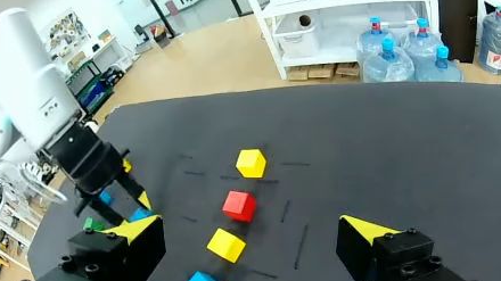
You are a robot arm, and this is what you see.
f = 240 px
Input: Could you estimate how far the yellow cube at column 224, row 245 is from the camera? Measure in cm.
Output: 26.6 cm
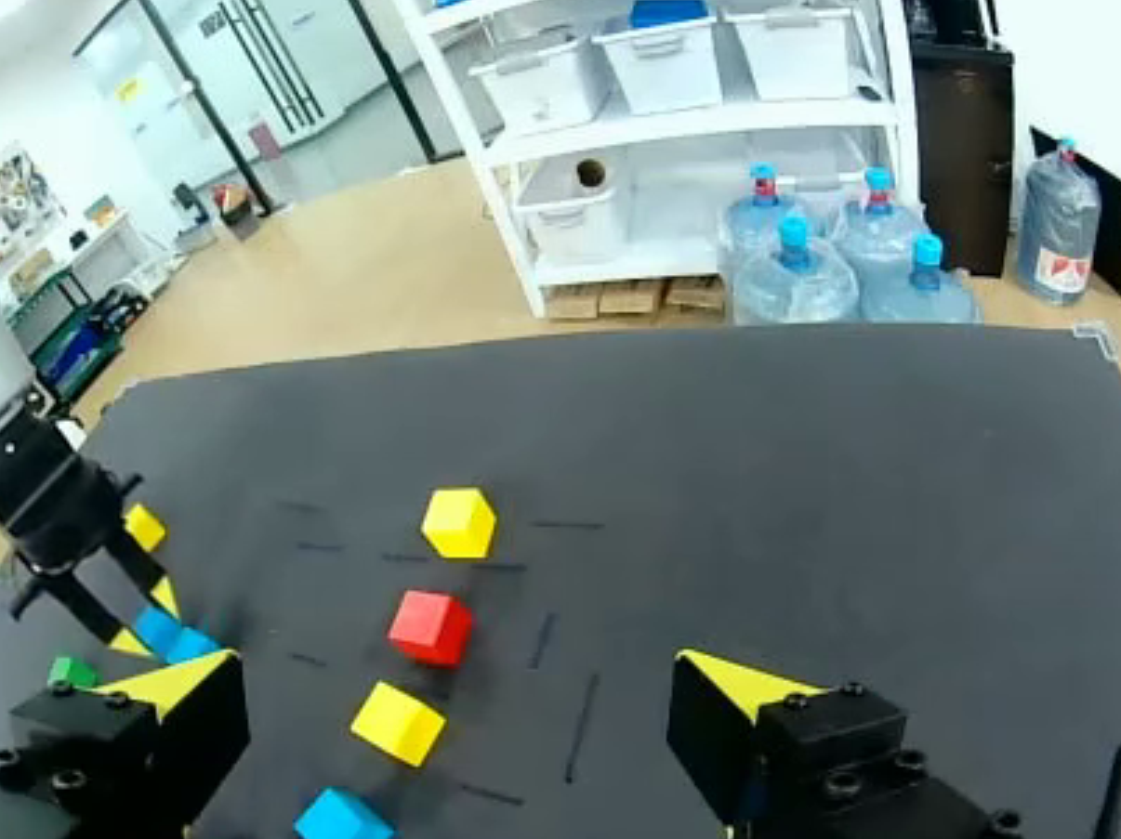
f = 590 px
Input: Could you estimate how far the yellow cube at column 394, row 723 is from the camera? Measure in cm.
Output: 26.6 cm
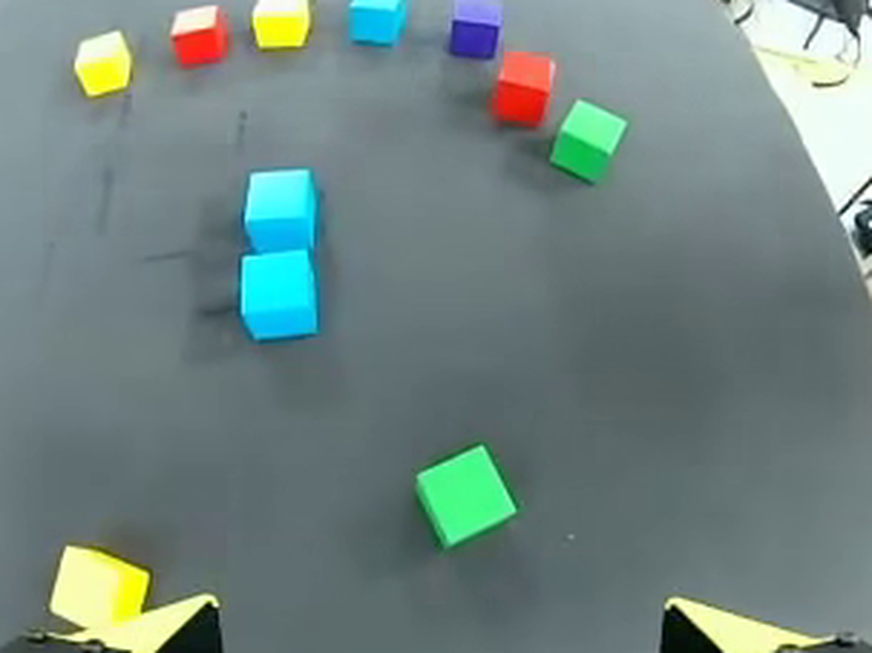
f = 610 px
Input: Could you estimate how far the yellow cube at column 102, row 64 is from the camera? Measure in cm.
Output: 31.4 cm
